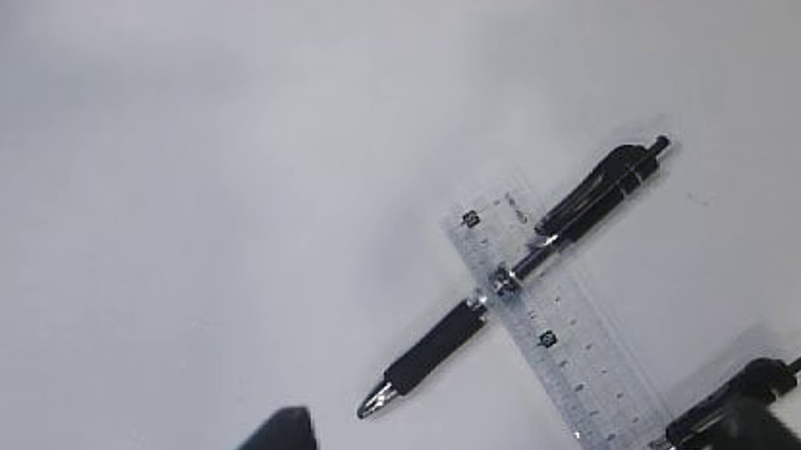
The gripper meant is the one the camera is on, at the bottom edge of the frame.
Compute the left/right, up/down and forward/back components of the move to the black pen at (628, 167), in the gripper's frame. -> 4.6 centimeters to the right, 4.6 centimeters down, 21.7 centimeters forward
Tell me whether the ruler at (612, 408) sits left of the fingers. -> no
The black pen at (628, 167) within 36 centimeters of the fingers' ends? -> yes
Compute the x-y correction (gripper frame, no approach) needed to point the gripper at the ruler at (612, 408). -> 4.0 centimeters to the right, 12.4 centimeters down
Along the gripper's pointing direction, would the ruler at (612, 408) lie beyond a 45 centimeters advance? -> no
